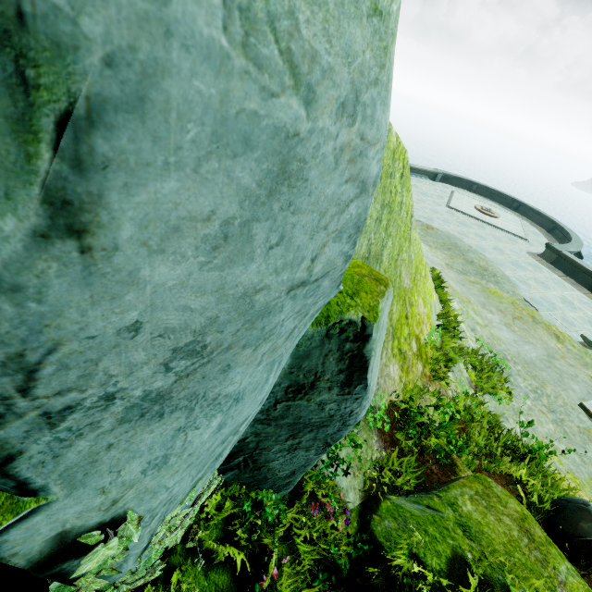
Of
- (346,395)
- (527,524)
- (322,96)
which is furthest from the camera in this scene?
(527,524)

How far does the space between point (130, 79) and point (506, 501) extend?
570 centimetres

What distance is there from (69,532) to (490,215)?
87.0 ft

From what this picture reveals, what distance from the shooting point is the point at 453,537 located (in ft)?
11.8

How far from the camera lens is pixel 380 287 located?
2.57 metres

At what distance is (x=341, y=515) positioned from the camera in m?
3.87

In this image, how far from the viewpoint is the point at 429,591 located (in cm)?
301

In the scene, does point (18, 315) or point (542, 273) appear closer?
point (18, 315)

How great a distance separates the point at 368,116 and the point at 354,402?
7.90 ft

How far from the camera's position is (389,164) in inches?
162

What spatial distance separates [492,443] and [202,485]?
525 cm

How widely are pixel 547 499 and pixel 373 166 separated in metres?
5.82

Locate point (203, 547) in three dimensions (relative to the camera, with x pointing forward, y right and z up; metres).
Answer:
(2.99, -0.93, -2.54)

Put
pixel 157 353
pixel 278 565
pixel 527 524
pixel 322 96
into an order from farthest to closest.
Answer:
pixel 527 524
pixel 278 565
pixel 157 353
pixel 322 96

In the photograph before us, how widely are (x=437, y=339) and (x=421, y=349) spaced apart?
1.81 ft

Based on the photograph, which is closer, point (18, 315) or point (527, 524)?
point (18, 315)

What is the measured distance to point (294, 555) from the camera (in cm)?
320

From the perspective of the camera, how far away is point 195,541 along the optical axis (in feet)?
9.23

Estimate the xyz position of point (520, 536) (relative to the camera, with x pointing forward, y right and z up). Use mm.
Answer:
(3666, 2778, -2984)

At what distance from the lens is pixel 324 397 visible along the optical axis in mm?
2682

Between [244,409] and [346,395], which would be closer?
[244,409]

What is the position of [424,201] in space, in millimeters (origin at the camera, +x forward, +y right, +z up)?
(20812, 9008, 6667)

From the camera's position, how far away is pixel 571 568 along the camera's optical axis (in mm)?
3637
